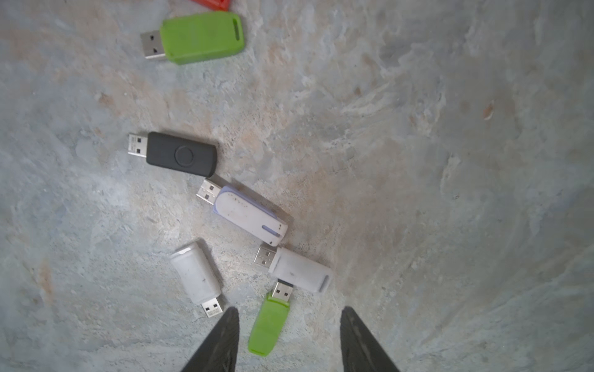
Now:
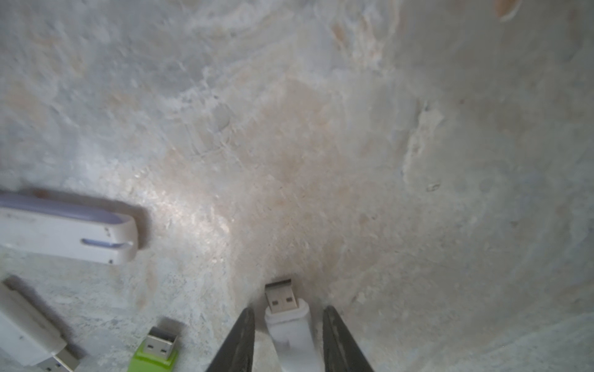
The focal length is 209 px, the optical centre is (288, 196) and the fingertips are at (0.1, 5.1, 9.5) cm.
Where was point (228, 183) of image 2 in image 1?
[347, 188]
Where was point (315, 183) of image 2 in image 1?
[393, 191]
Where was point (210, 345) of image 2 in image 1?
[314, 298]
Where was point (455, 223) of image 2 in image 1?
[468, 219]
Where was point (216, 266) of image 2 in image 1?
[330, 238]
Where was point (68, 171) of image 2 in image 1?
[260, 176]
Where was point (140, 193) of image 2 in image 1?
[297, 191]
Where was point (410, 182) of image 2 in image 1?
[444, 193]
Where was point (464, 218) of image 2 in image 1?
[473, 216]
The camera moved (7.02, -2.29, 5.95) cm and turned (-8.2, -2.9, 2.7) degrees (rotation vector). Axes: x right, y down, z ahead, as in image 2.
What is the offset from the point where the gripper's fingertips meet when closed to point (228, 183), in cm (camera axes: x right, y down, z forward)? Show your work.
In image 1: (347, 188)
Lens distortion: small
Corrected for the turn = (347, 188) rotated by (8.2, 2.9, -2.7) degrees = (359, 154)
Disparity in x = 359 − 228 = 131 px
Pixels from centre = 359 − 288 = 71 px
Depth = (focal length × move right − pixels from centre × move ahead) ÷ disparity = (209 × 7.02 − 71 × 5.95) ÷ 131 = (1467.18 − 422.45) ÷ 131 = 1044.73 ÷ 131 = 8.0 cm
Right of the camera = (x − centre x) × depth ÷ focal length = (228 − 288) × 8.0 ÷ 209 = -2.3 cm
Down from the camera = (y − centre y) × depth ÷ focal length = (183 − 196) × 8.0 ÷ 209 = -0.5 cm
From the fingertips = (right, down, depth) − fingertips = (-2.3, -0.5, 8.0) − (0.1, 5.1, 9.5) = (-2.4, -5.6, -1.5) cm
Is that point where the fingertips would close? no
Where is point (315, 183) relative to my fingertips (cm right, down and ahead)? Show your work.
In image 1: (393, 191)
Lens distortion: small
Corrected for the turn = (393, 191) rotated by (8.2, 2.9, -2.7) degrees = (407, 155)
Disparity in x = 407 − 315 = 92 px
Pixels from centre = 407 − 288 = 119 px
Depth = (focal length × move right − pixels from centre × move ahead) ÷ disparity = (209 × 7.02 − 119 × 5.95) ÷ 92 = (1467.18 − 708.05) ÷ 92 = 759.13 ÷ 92 = 8.3 cm
Right of the camera = (x − centre x) × depth ÷ focal length = (315 − 288) × 8.3 ÷ 209 = 1.1 cm
Down from the camera = (y − centre y) × depth ÷ focal length = (183 − 196) × 8.3 ÷ 209 = -0.5 cm
From the fingertips = (right, down, depth) − fingertips = (1.1, -0.5, 8.3) − (0.1, 5.1, 9.5) = (1.0, -5.6, -1.2) cm
Is that point where the fingertips would close? no
